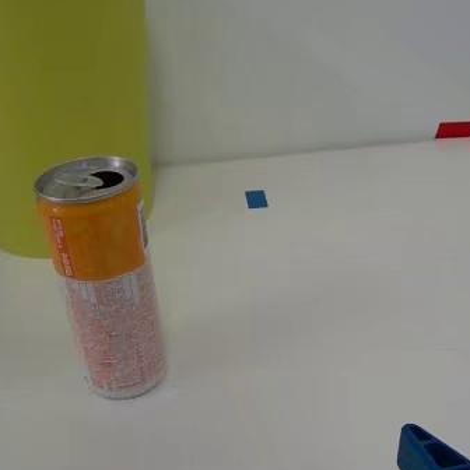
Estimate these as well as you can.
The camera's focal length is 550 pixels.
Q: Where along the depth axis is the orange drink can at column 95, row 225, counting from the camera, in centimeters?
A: It's 25.6 cm away.
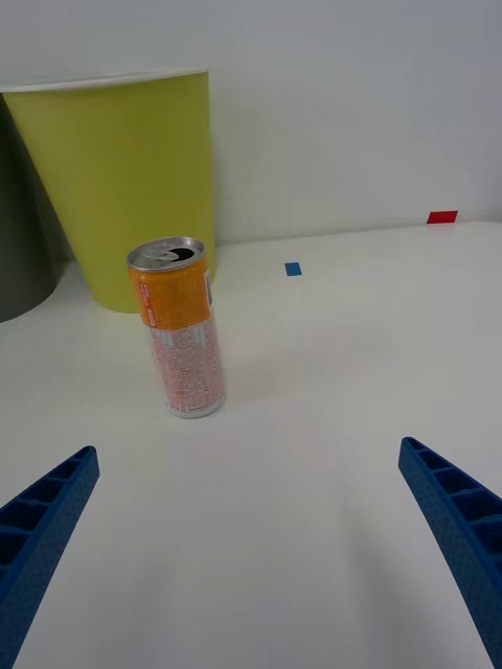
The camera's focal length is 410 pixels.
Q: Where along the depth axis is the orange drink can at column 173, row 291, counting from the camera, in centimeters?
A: It's 25.7 cm away.
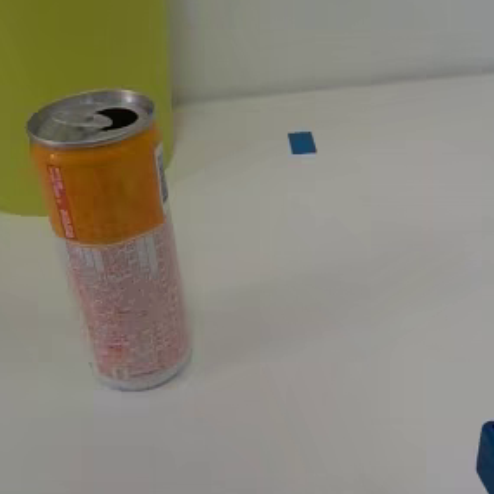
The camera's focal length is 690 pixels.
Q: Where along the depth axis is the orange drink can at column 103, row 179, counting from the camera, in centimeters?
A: It's 25.7 cm away.
